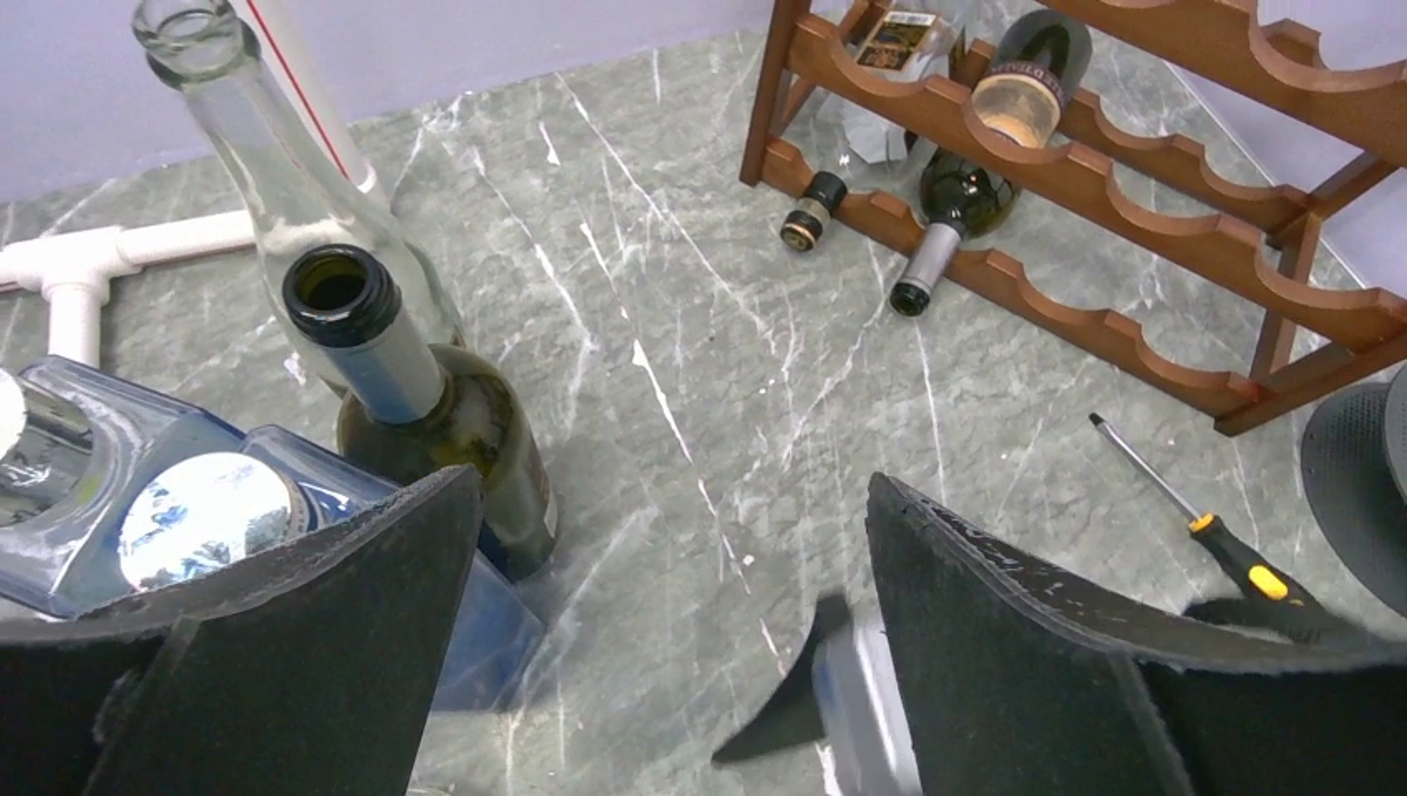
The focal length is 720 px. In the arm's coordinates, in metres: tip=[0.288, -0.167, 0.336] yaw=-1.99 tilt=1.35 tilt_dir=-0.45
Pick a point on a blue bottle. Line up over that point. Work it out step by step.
Blue bottle: pixel (148, 496)
Spot straight below the gripper: (636, 664)
Offset right in the picture ~ -0.111 m
Offset up in the picture ~ -0.002 m
Picture right, in the arm's axes = (cos(yaw), sin(yaw)) = (cos(-1.99), sin(-1.99)) = (-0.407, -0.913)
Picture up, in the arm's axes = (-sin(yaw), cos(yaw)) = (0.913, -0.407)
Move = offset right * picture right + offset up * picture up = -0.111 * (-0.407, -0.913) + (-0.002) * (0.913, -0.407) = (0.043, 0.102) m
Goal = tip + move = (0.288, -0.167) + (0.043, 0.102) = (0.331, -0.065) m
Distance to move = sqrt(0.043**2 + 0.102**2) = 0.111 m
Lined up before the move (within 0.02 m)? 0.111 >= 0.02, so no
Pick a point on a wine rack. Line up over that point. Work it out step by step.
Wine rack: pixel (1203, 33)
Spot straight below the gripper: (636, 664)
Offset right in the picture ~ 0.258 m
Offset up in the picture ~ 0.266 m
Picture right, in the arm's axes = (cos(yaw), sin(yaw)) = (cos(-1.99), sin(-1.99)) = (-0.407, -0.913)
Picture up, in the arm's axes = (-sin(yaw), cos(yaw)) = (0.913, -0.407)
Move = offset right * picture right + offset up * picture up = 0.258 * (-0.407, -0.913) + 0.266 * (0.913, -0.407) = (0.138, -0.344) m
Goal = tip + move = (0.288, -0.167) + (0.138, -0.344) = (0.426, -0.511) m
Distance to move = sqrt(0.138**2 + (-0.344)**2) = 0.371 m
Lined up before the move (within 0.02 m)? 0.371 >= 0.02, so no
